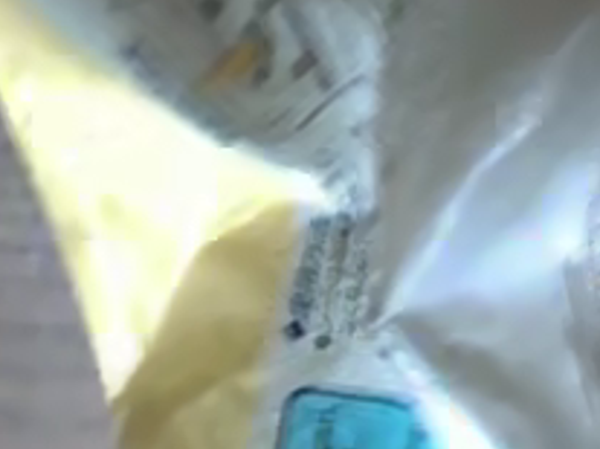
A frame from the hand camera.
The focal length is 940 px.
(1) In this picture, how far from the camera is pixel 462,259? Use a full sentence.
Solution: The range from the camera to pixel 462,259 is 14.2cm.
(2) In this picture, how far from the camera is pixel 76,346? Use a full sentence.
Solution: The range from the camera to pixel 76,346 is 15.8cm.
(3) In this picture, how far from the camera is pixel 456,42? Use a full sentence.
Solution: The range from the camera to pixel 456,42 is 13.4cm.
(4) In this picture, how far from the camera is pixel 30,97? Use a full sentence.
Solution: The range from the camera to pixel 30,97 is 13.7cm.
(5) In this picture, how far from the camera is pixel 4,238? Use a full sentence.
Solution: The range from the camera to pixel 4,238 is 14.8cm.
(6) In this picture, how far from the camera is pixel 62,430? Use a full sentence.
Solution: The range from the camera to pixel 62,430 is 16.6cm.
